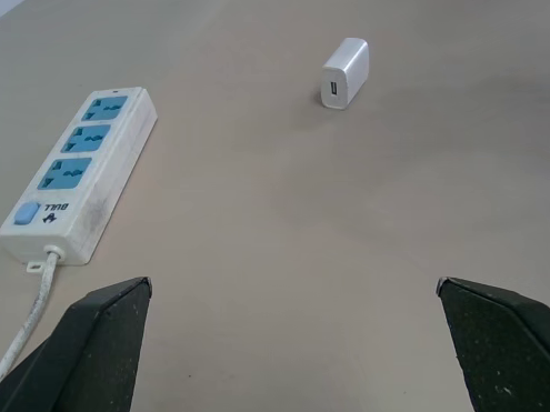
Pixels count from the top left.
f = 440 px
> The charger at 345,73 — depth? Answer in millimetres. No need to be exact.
326 millimetres
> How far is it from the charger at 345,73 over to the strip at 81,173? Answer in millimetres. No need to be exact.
204 millimetres
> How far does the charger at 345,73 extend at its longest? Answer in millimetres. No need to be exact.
57 millimetres
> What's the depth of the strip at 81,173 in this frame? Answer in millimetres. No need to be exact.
303 millimetres
